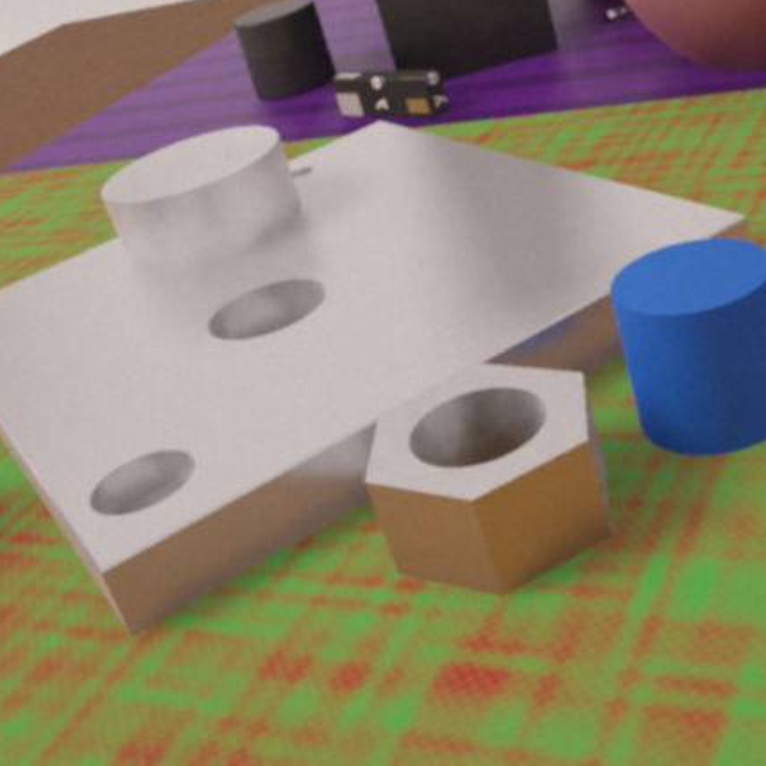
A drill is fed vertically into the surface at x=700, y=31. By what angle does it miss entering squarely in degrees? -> 60
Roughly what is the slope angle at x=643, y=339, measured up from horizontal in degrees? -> 90
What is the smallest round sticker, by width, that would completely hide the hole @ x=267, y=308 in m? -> 0.030
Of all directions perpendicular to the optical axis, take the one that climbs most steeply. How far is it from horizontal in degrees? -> 63
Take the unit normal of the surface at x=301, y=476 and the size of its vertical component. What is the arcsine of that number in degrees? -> 0
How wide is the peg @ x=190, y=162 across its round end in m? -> 0.053
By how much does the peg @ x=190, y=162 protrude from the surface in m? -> 0.021
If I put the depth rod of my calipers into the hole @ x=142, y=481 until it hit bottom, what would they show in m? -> 0.008
